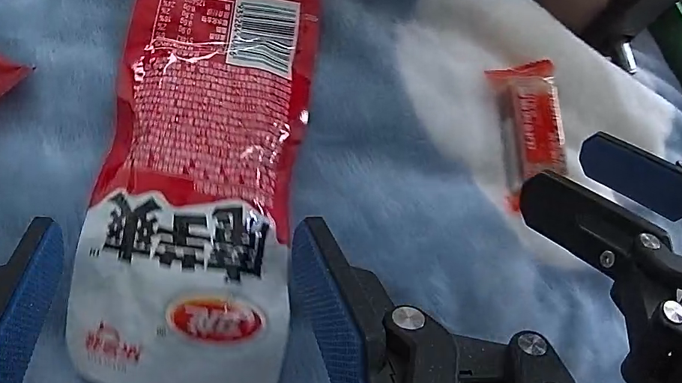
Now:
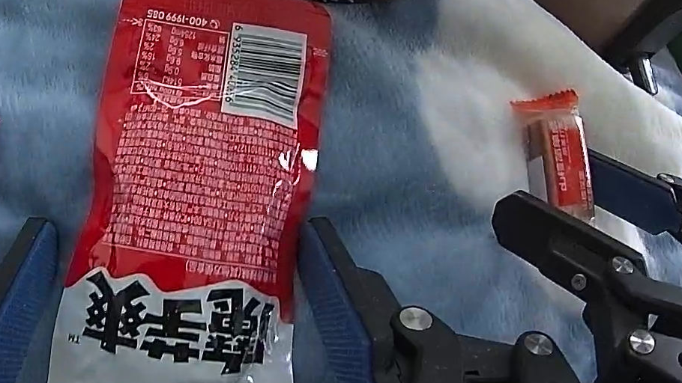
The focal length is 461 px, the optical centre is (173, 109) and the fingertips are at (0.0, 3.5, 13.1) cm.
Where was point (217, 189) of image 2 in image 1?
[221, 124]
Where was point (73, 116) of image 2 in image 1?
[100, 67]
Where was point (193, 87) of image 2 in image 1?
[203, 44]
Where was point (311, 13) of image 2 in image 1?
out of view
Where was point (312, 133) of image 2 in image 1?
[304, 83]
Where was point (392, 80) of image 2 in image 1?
[373, 44]
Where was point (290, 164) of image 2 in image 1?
[284, 107]
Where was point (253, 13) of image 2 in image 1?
out of view
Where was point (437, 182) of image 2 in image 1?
[415, 131]
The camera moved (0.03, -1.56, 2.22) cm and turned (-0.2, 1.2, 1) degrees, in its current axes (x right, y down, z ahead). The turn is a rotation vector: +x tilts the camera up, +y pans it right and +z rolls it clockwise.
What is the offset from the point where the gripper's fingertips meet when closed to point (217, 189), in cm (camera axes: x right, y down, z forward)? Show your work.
In image 1: (221, 124)
Lens distortion: small
With the camera's turn undone = (221, 124) rotated by (0.2, -1.2, -1) degrees = (211, 122)
Disparity in y = 122 - 189 = -67 px
Pixels from centre = 122 - 109 = 13 px
Depth = (focal length × move down - pixels from centre × move ahead) / disparity = (461 × (-1.56) - 13 × 2.22) / (-67) = (-719.16 - 28.86) / (-67) = -748.02 / (-67) = 11.2 cm
Right of the camera = (x - centre x) × depth / focal length = (217 - 173) × 11.2 / 461 = 1.1 cm
Down from the camera = (y - centre y) × depth / focal length = (189 - 109) × 11.2 / 461 = 1.9 cm
From the fingertips = (right, down, depth) - fingertips = (1.1, 1.9, 11.2) - (0.0, 3.5, 13.1) = (1.1, -1.6, -1.9) cm
Between the fingers? no
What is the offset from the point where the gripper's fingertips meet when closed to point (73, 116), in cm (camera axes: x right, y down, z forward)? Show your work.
In image 1: (100, 67)
Lens distortion: small
With the camera's turn undone = (100, 67) rotated by (0.2, -1.2, -1) degrees = (89, 67)
Disparity in y = 67 - 116 = -49 px
Pixels from centre = 67 - 109 = -42 px
Depth = (focal length × move down - pixels from centre × move ahead) / disparity = (461 × (-1.56) - (-42) × 2.22) / (-49) = (-719.16 - (-93.24)) / (-49) = -625.92 / (-49) = 12.8 cm
Right of the camera = (x - centre x) × depth / focal length = (73 - 173) × 12.8 / 461 = -2.8 cm
Down from the camera = (y - centre y) × depth / focal length = (116 - 109) × 12.8 / 461 = 0.2 cm
From the fingertips = (right, down, depth) - fingertips = (-2.8, 0.2, 12.8) - (0.0, 3.5, 13.1) = (-2.8, -3.3, -0.3) cm
Between the fingers? no
